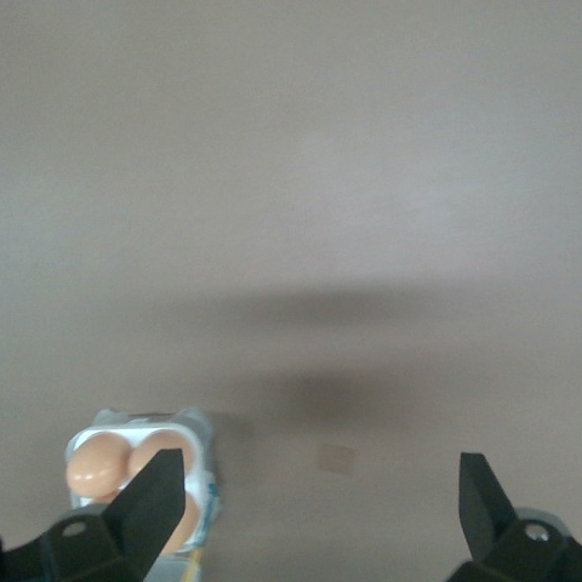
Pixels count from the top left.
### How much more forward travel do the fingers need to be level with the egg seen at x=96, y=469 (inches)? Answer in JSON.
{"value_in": 5.8}

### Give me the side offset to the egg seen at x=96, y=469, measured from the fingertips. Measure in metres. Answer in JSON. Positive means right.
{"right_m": -0.166}

